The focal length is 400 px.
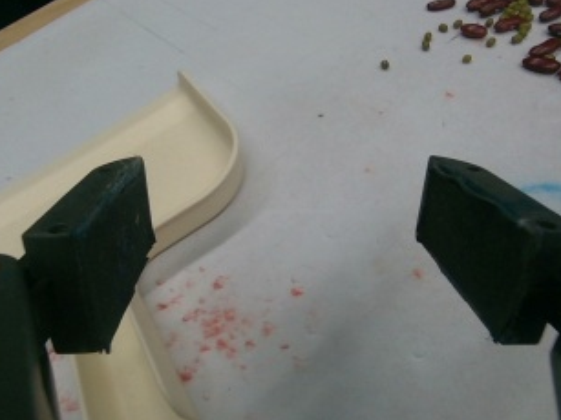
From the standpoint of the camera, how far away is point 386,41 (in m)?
0.23

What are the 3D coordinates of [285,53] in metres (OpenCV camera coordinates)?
(0.003, -0.096, 0.243)

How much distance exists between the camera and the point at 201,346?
0.487 feet

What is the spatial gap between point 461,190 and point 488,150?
98mm

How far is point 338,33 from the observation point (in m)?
0.24

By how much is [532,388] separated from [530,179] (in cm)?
8.2

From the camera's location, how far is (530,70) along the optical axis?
0.20m

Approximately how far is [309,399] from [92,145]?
0.18 m

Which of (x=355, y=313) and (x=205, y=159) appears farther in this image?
(x=205, y=159)

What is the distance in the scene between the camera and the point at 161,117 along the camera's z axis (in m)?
0.23

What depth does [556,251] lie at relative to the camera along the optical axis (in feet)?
0.25

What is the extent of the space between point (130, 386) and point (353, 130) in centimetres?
14.8

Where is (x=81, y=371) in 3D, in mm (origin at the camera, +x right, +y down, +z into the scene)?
(-71, 57, 138)

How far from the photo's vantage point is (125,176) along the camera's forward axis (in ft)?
0.31

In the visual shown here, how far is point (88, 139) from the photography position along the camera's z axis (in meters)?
0.23

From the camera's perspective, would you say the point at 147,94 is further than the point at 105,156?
Yes

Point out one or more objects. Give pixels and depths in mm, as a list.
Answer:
- dustpan [179, 163]: 204 mm
